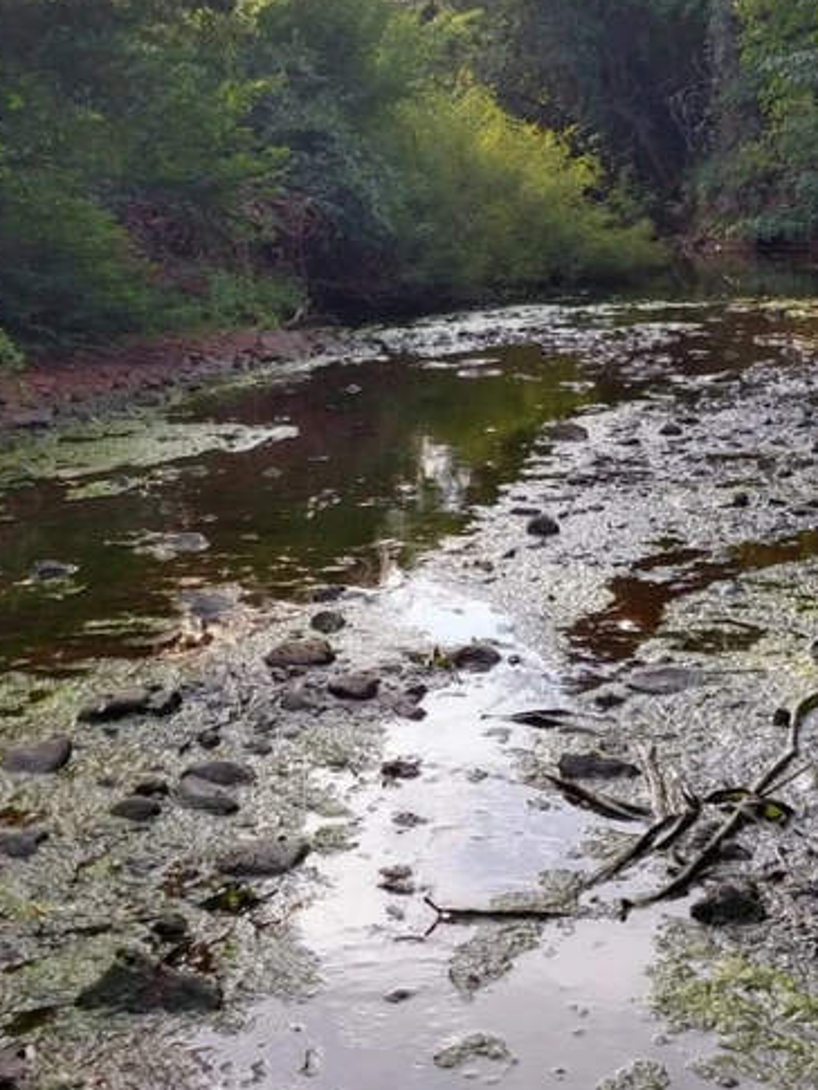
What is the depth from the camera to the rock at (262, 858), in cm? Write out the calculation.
Opposite edges: (215, 860), (306, 857)
Actual size across the view ~ 21.6 cm
Apparent size = sqrt((306 - 215)**2 + (860 - 857)**2) = 91 px
Focal length ~ 1570 px
Distance = focal length * actual size / apparent size = 1570 * 21.6 / 91 = 372.7 cm
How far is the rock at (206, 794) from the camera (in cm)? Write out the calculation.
Opposite edges: (174, 789), (239, 807)
Actual size across the view ~ 17.6 cm
Apparent size = sqrt((239 - 174)**2 + (807 - 789)**2) = 67 px
Distance = focal length * actual size / apparent size = 1570 * 17.6 / 67 = 412.4 cm
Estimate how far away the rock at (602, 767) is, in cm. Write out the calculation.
Opposite edges: (555, 766), (636, 766)
Actual size across the view ~ 21.4 cm
Apparent size = 636 - 555 = 81 px
Distance = focal length * actual size / apparent size = 1570 * 21.4 / 81 = 414.8 cm
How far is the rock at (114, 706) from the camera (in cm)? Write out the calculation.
Opposite edges: (77, 716), (151, 698)
Actual size across the view ~ 22.9 cm
Apparent size = sqrt((151 - 77)**2 + (716 - 698)**2) = 76 px
Distance = focal length * actual size / apparent size = 1570 * 22.9 / 76 = 473.1 cm
